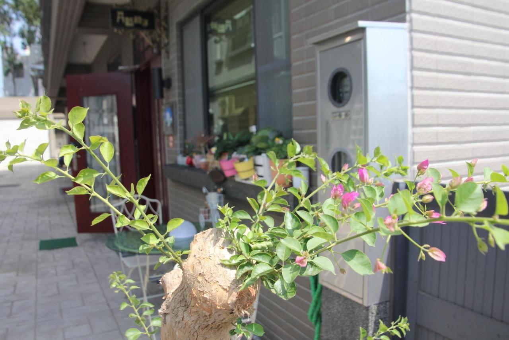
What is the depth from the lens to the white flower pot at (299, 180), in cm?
265.8
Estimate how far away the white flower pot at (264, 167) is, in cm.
290.6
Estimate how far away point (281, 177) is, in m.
2.69
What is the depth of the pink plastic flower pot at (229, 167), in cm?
335.2
